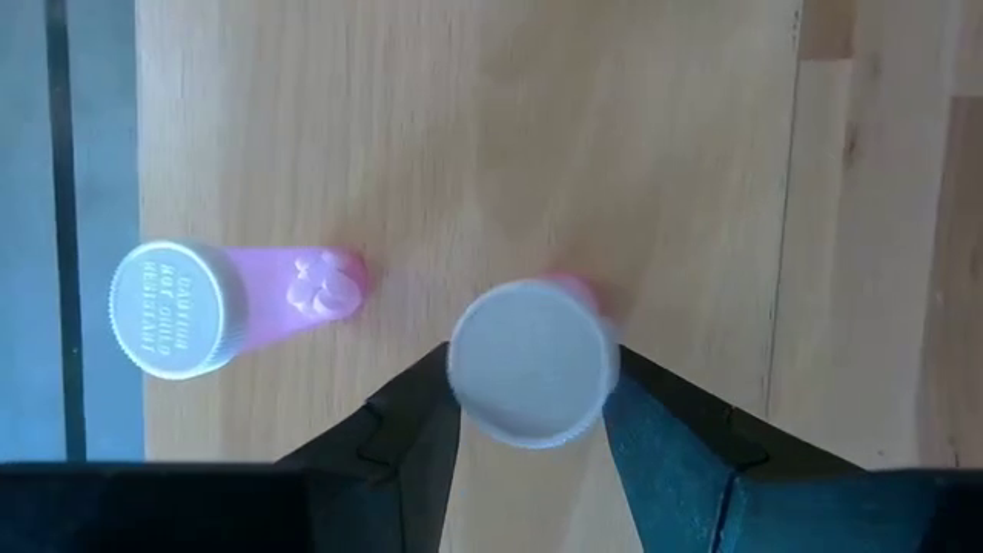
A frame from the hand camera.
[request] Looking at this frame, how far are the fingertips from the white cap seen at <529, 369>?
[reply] About 0.025 metres.
